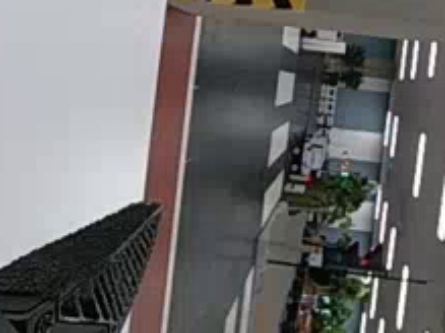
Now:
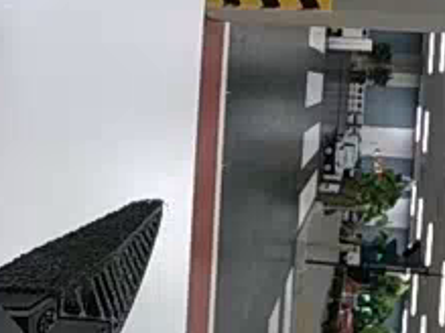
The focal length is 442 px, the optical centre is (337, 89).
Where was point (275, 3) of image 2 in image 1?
[248, 0]
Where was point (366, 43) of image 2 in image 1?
[340, 46]
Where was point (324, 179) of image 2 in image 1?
[289, 179]
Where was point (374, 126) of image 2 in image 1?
[343, 129]
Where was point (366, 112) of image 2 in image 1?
[336, 114]
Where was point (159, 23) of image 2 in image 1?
[115, 18]
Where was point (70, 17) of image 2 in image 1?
[16, 8]
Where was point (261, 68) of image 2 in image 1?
[231, 64]
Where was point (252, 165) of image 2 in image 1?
[217, 162]
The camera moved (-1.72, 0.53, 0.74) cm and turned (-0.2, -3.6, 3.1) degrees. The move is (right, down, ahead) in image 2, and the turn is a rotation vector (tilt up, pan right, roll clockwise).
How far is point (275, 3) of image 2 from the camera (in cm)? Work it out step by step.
Match in image 1: (248, 0)
Lens distortion: small
With the camera's turn undone = (248, 0) rotated by (0.2, 3.6, -3.1) degrees = (272, 4)
Parallax in x = 272 - 275 = -3 px, too small to triangulate
Estimated depth ≈ 206.6 cm
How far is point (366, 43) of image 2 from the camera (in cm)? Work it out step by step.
Match in image 1: (340, 46)
Lens distortion: small
With the camera's turn undone = (340, 46) rotated by (0.2, 3.6, -3.1) degrees = (365, 43)
Parallax in x = 365 - 366 = -1 px, too small to triangulate
Estimated depth ≈ 884.9 cm
